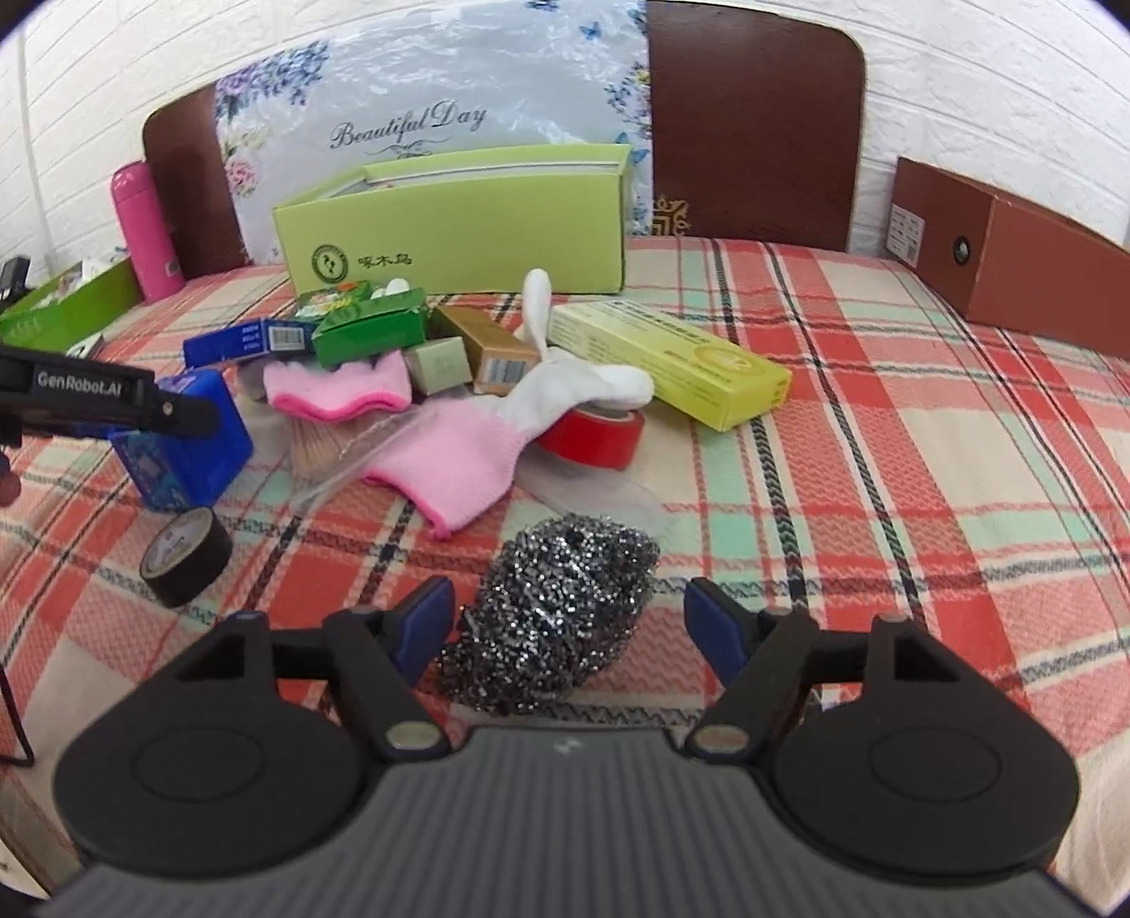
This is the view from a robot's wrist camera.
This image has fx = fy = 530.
Operator: If this camera image were flipped horizontally twice, which side of the black tape roll located at (186, 558) would the steel wool scrubber located at (558, 608) be on: left or right?
Robot: right
Operator: Compared with the red tape roll located at (594, 435), does the steel wool scrubber located at (558, 608) have more room between it and the photo's bottom edge?
Robot: no
Operator: To drag the black tape roll located at (186, 558) away from the steel wool scrubber located at (558, 608), should I pull it leftward in the picture?
Robot: yes
Operator: Which of the red tape roll located at (594, 435) or the steel wool scrubber located at (558, 608) would a wiper moving upward from the image's bottom border reach sooner?
Robot: the steel wool scrubber
